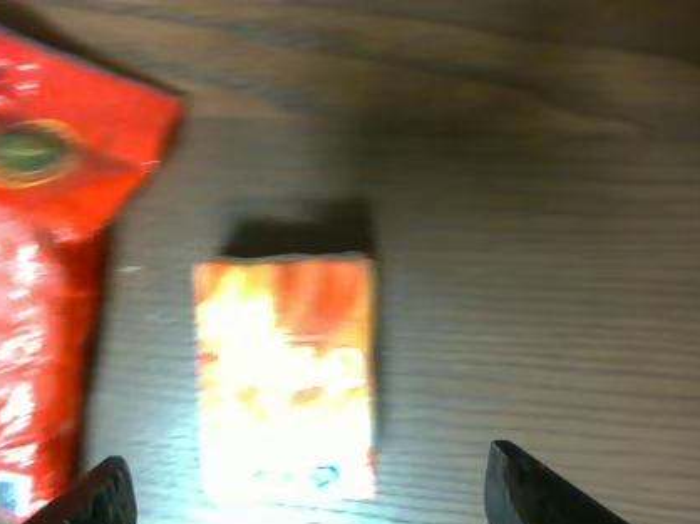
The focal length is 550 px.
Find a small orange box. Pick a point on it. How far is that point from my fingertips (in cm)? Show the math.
Where the fingertips would meet: pixel (295, 498), depth ≈ 9.5 cm
Small orange box: pixel (285, 308), depth ≈ 15.5 cm
Forward = object depth - fingertip depth = 15.5 - 9.5 = 6.0 cm
Right of the fingertips ≈ -0.3 cm
Down from the fingertips ≈ -3.2 cm
Total distance = sqrt(forward^2 + right^2 + down^2) = sqrt(6.0^2 + (-0.3)^2 + (-3.2)^2) = 6.8 cm
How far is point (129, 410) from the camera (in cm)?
19.5
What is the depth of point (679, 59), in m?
0.16
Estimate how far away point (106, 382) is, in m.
0.20
